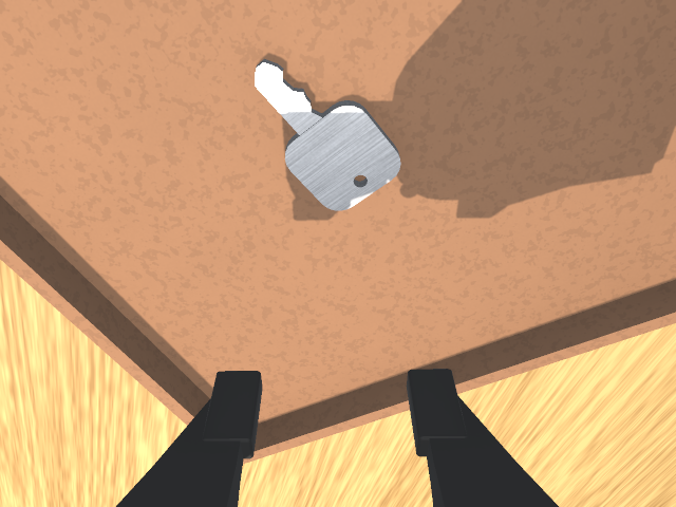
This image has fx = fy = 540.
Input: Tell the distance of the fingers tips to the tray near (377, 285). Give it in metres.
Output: ~0.054 m
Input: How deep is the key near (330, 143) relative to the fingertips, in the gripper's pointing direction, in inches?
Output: ~1.8 in
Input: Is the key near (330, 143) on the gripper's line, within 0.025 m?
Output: no
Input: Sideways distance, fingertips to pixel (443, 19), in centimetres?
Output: right: 2.7 cm
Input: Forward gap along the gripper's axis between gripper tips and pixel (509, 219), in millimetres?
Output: ~50 mm
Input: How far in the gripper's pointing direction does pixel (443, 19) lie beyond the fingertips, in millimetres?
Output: ~49 mm
